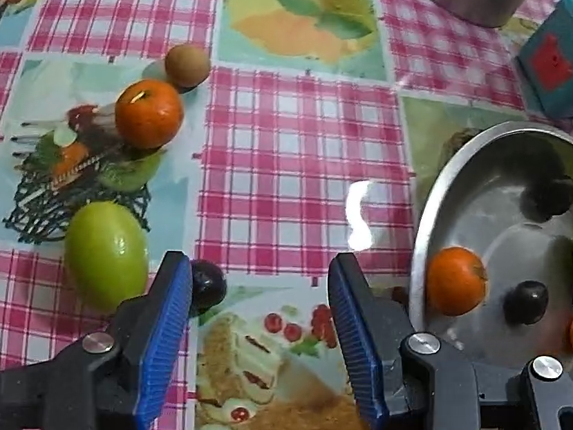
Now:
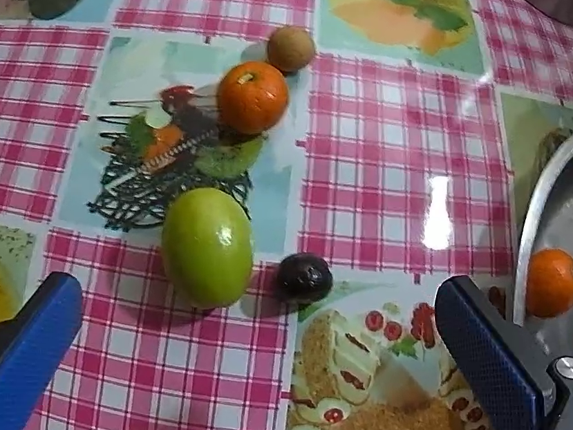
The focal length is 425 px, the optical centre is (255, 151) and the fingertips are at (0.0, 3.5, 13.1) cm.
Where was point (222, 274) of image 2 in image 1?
[116, 281]
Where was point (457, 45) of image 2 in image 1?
[358, 53]
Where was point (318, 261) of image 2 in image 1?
[210, 267]
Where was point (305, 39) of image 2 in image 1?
[200, 54]
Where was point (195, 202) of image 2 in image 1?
[91, 214]
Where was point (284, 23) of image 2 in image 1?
[184, 39]
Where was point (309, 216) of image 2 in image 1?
[205, 224]
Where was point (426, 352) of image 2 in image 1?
[328, 352]
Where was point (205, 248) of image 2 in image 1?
[100, 258]
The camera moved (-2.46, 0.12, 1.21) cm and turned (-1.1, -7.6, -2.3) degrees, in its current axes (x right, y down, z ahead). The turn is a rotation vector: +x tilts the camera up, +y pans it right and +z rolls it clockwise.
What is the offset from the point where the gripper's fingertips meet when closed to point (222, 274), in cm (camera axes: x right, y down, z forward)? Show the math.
Match in image 1: (116, 281)
Lens distortion: too large to triangulate
Depth by eye: about 16.0 cm
Right of the camera: about -1.3 cm
Down from the camera: about 4.8 cm
From the fingertips = (right, down, depth) - fingertips = (-1.3, 4.8, 16.0) - (0.0, 3.5, 13.1) = (-1.3, 1.3, 2.9) cm
Between the fingers? no
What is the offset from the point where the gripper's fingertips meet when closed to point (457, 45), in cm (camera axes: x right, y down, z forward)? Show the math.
Match in image 1: (358, 53)
Lens distortion: too large to triangulate
Depth by eye: about 25.3 cm
Right of the camera: about 13.3 cm
Down from the camera: about -7.0 cm
From the fingertips = (right, down, depth) - fingertips = (13.3, -7.0, 25.3) - (0.0, 3.5, 13.1) = (13.3, -10.5, 12.2) cm
Between the fingers? no
